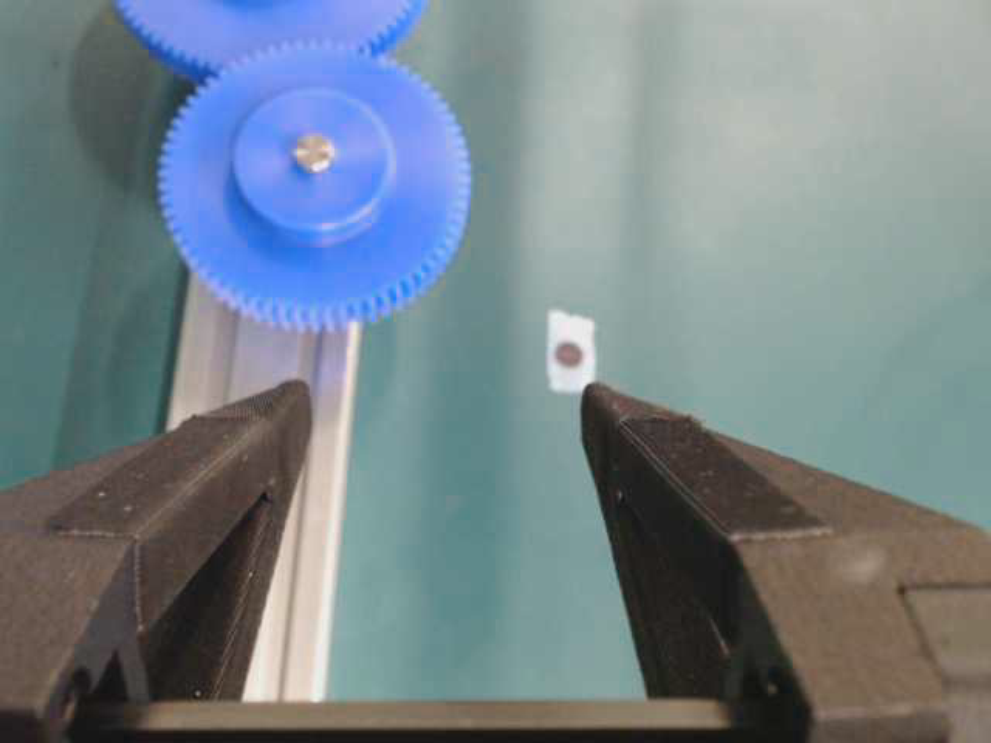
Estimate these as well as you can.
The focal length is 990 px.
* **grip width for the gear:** 99 mm
